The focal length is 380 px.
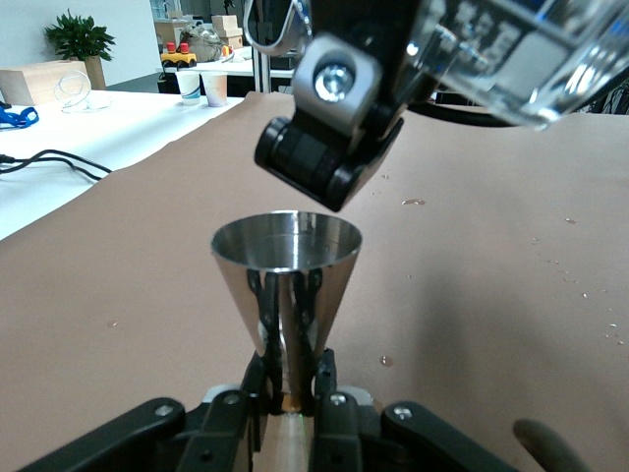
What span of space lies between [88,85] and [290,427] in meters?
1.35

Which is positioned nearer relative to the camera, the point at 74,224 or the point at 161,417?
the point at 161,417

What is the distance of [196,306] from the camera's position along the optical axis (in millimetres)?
342

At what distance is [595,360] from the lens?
0.972ft

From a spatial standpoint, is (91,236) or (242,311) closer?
(242,311)

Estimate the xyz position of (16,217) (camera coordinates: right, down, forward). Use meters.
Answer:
(-0.395, -0.029, 0.494)

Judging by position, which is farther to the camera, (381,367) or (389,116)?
(381,367)

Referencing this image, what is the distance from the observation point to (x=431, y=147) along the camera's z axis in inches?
29.63

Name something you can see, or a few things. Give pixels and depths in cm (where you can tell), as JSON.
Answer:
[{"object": "beaker", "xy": [511, 59]}, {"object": "shiny metal cone-shaped cup", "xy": [287, 270], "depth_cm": 10.1}]

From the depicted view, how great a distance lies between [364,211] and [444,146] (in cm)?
35.7

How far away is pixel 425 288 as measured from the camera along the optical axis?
0.37 m

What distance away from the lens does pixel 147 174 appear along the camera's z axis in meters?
0.61

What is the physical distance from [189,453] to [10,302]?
35.8 cm

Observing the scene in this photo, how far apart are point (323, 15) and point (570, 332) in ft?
1.08

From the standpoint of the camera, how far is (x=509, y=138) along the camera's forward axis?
824 mm

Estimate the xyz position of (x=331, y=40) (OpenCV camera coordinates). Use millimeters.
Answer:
(5, -64, 122)

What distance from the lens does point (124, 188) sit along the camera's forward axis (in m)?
0.56

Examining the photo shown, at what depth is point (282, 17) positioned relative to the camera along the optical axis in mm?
178
